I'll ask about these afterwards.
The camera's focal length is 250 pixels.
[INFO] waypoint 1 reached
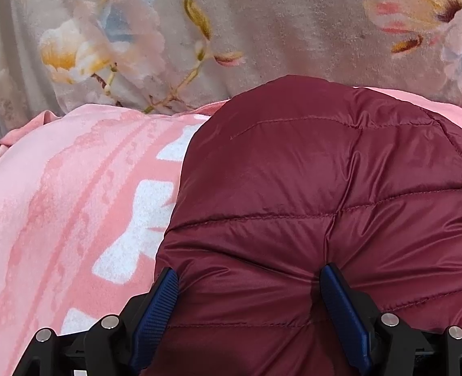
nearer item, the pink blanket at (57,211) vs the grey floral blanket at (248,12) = the pink blanket
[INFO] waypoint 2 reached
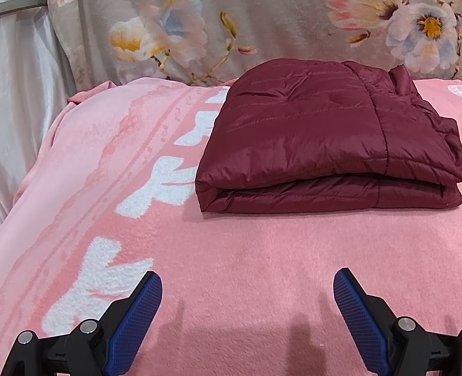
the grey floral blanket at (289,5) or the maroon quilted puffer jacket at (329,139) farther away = the grey floral blanket
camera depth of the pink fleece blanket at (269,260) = 171 millimeters
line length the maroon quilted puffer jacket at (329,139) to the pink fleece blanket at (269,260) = 99 millimeters
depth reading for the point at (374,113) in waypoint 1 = 133 millimeters
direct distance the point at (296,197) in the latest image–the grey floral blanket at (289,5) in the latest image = 453 millimeters
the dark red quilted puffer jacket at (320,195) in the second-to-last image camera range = 113 millimeters
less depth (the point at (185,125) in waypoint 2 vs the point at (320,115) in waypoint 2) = the point at (320,115) in waypoint 2
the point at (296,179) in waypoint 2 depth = 187 millimeters
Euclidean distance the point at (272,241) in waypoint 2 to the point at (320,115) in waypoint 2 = 113 millimeters
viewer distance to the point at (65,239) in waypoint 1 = 209 millimeters
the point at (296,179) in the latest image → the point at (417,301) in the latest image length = 125 millimeters
